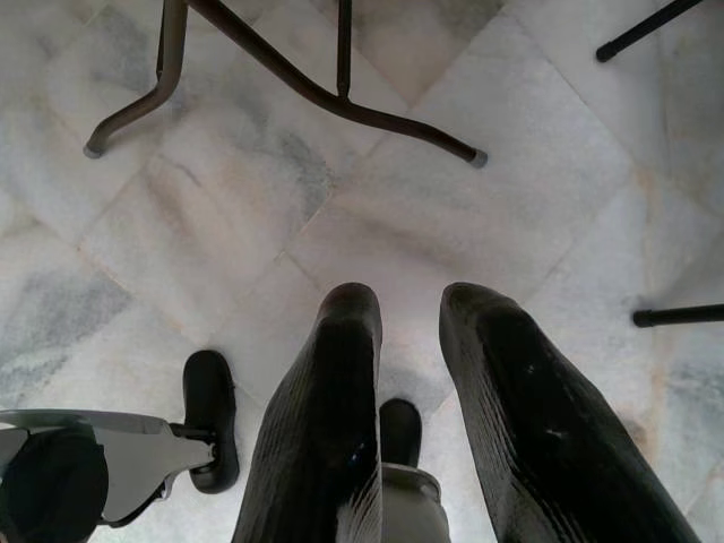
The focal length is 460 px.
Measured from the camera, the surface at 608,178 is 69.3 centimeters away.
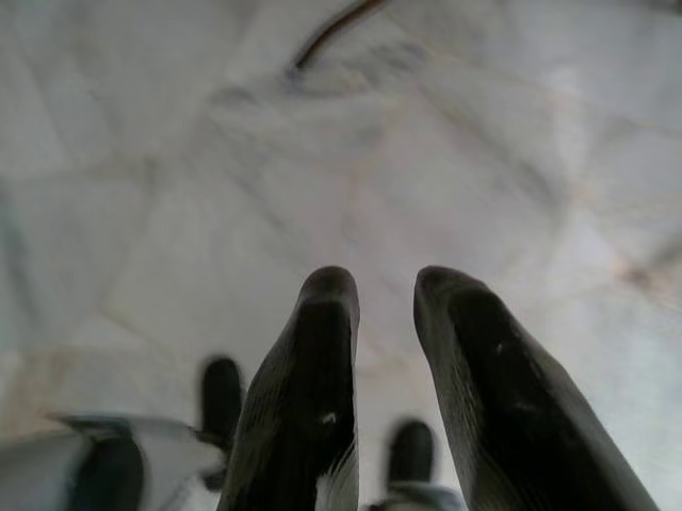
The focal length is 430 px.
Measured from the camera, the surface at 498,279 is 63.4 centimeters away.
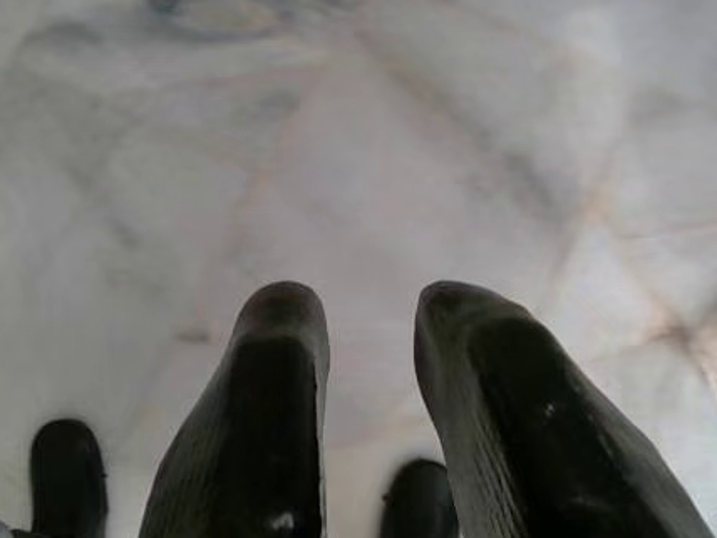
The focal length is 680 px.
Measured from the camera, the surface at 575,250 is 67.2 centimeters away.
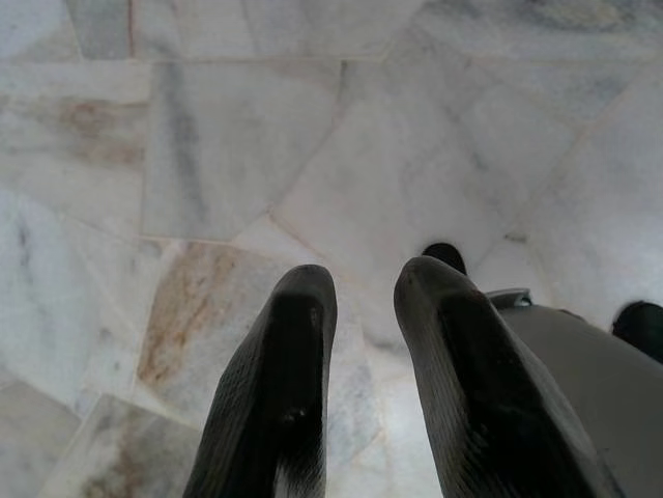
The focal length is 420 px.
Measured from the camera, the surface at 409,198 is 67.0 centimeters away.
